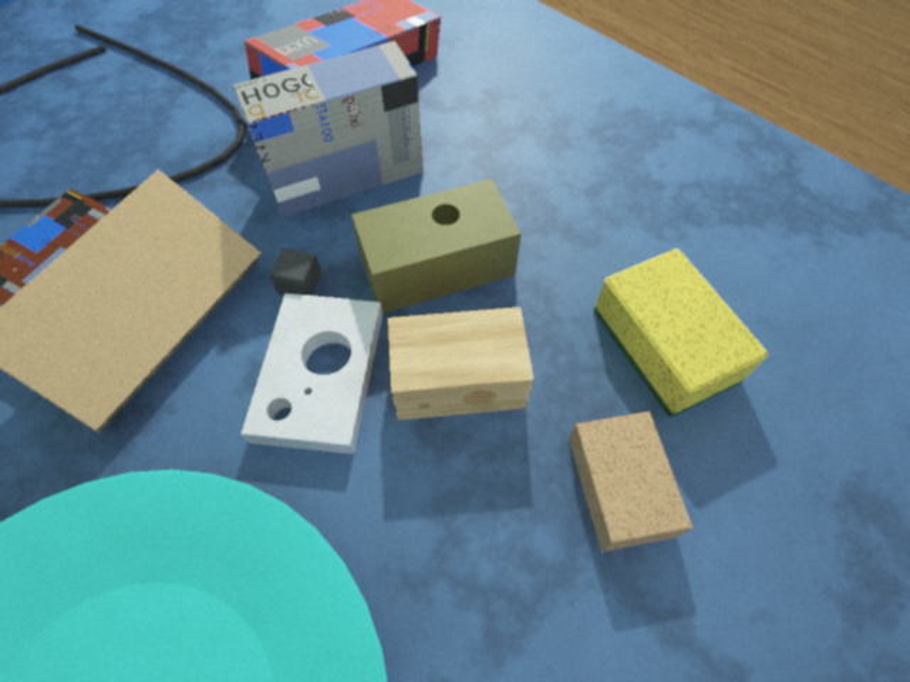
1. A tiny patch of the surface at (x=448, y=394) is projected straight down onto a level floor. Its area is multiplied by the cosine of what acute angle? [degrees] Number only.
89
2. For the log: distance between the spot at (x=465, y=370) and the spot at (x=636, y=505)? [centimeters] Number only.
12
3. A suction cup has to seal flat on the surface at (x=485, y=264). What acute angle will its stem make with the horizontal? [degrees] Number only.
0
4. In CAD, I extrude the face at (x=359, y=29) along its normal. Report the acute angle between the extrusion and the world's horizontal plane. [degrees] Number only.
79
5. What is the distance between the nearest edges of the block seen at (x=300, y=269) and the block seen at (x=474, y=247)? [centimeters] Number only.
3
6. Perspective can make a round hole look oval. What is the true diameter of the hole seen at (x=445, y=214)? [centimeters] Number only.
2
